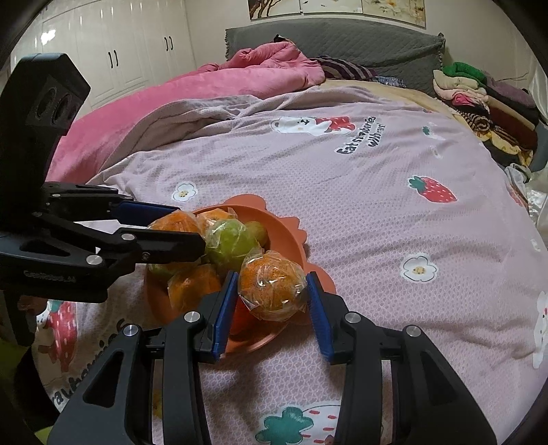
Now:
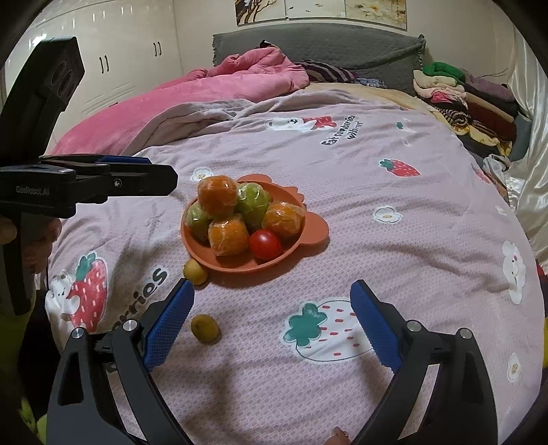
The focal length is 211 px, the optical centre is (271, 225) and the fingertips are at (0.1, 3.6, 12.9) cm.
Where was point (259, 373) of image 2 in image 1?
out of view
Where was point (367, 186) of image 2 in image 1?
[395, 221]
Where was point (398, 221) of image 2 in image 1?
[433, 279]
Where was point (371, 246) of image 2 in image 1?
[392, 325]
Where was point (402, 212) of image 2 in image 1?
[437, 262]
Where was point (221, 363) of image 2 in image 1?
out of view
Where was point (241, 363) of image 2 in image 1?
out of view
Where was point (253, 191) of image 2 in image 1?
[231, 235]
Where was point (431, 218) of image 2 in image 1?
[472, 270]
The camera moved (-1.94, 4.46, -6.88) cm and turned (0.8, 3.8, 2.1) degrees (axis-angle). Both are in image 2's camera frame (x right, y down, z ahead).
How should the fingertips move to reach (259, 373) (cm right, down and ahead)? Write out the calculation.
Match in image 1: out of view, so can't triangulate
Estimated depth ≈ 12.3 cm
Right of the camera ≈ -0.9 cm
Down from the camera ≈ 10.6 cm
Offset = (right, down, depth) − fingertips = (-0.9, 10.6, 12.3) − (0.1, 3.6, 12.9) = (-1.0, 7.0, -0.6) cm
Is that point where the fingertips would close? no
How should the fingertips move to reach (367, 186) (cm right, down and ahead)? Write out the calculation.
Match in image 1: (395, 221)
Lens distortion: too large to triangulate
Estimated depth ≈ 25.6 cm
Right of the camera ≈ 12.8 cm
Down from the camera ≈ -5.2 cm
Offset = (right, down, depth) − fingertips = (12.8, -5.2, 25.6) − (0.1, 3.6, 12.9) = (12.7, -8.8, 12.7) cm
Is that point where the fingertips would close? no
